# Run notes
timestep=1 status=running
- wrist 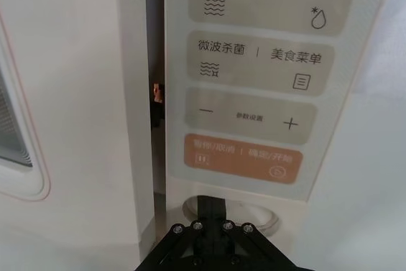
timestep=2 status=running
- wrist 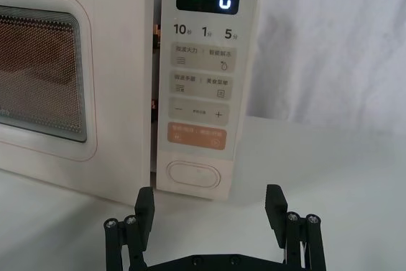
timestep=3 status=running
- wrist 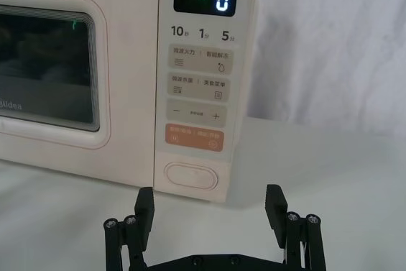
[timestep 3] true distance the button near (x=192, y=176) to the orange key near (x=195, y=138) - 4.5 cm
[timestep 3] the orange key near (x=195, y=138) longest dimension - 5.7 cm
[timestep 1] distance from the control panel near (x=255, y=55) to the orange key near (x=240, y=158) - 5.5 cm
